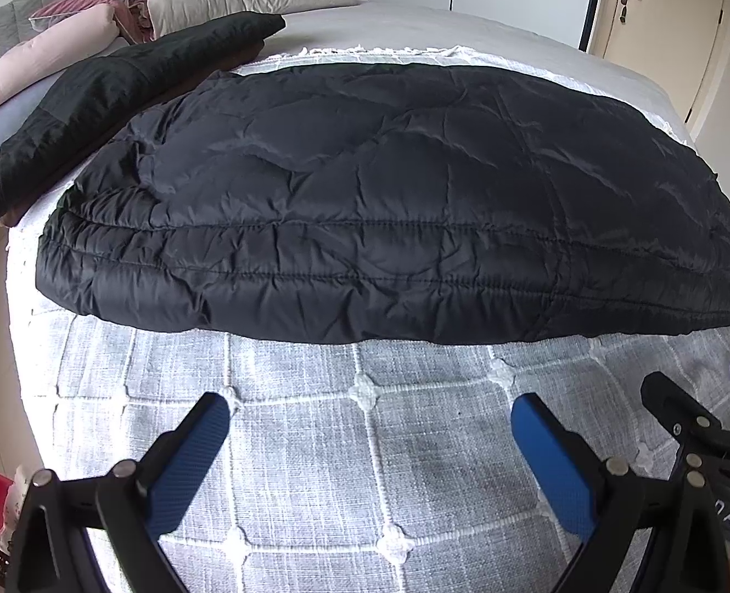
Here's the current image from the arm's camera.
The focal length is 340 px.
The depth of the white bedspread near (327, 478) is 13.9 centimeters.
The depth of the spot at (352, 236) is 15.2 centimeters.
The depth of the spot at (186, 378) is 16.8 centimeters.
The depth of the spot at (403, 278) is 14.8 centimeters.
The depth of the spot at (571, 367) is 16.4 centimeters.
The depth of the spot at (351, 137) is 17.5 centimeters.
